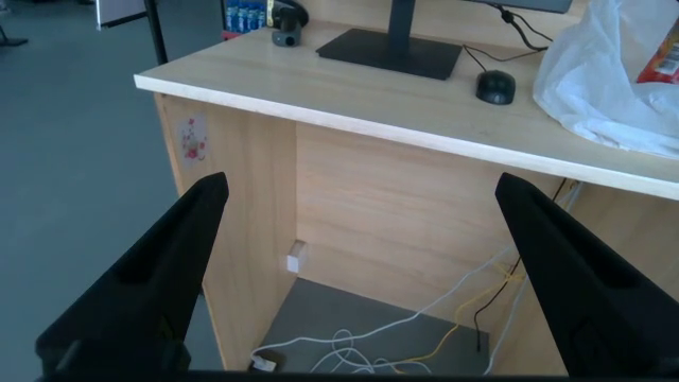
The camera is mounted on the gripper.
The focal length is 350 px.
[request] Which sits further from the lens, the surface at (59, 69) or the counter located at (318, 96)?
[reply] surface at (59, 69)
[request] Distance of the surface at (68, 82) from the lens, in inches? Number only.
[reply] 96.9
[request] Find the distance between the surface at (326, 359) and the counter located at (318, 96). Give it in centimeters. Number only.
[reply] 92.6
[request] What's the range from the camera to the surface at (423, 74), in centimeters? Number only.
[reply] 53.5
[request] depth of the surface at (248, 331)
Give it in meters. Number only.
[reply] 1.021
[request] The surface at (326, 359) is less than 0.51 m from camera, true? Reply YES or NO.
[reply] NO.
